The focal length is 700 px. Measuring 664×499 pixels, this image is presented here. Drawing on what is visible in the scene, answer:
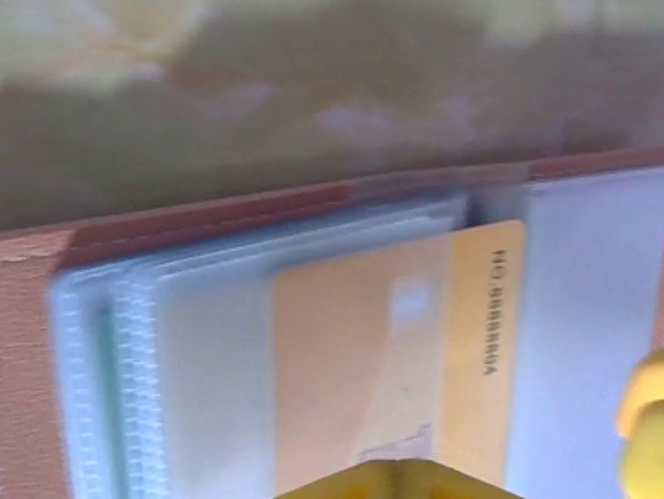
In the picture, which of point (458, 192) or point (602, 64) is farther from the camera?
point (602, 64)

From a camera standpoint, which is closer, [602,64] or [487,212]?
[487,212]

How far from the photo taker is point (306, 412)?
0.354 ft

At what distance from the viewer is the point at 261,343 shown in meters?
0.100

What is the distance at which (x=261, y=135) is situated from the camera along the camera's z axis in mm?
105

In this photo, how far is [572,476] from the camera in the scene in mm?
162

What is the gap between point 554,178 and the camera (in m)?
0.132

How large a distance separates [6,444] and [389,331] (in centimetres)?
5.6

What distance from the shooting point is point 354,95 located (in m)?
0.113

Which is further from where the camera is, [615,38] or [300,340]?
[615,38]

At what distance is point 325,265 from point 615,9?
94mm

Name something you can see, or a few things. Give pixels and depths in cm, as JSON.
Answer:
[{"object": "yellow-orange card", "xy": [371, 361], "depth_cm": 11.3}]

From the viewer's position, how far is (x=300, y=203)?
0.107 meters

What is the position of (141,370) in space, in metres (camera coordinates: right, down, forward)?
(-0.024, 0.015, 0.091)

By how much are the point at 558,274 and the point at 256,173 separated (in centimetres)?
6.7

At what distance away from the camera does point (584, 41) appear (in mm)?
143

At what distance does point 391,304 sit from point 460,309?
1.7 centimetres

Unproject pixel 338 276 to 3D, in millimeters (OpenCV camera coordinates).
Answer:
(1, 4, 105)
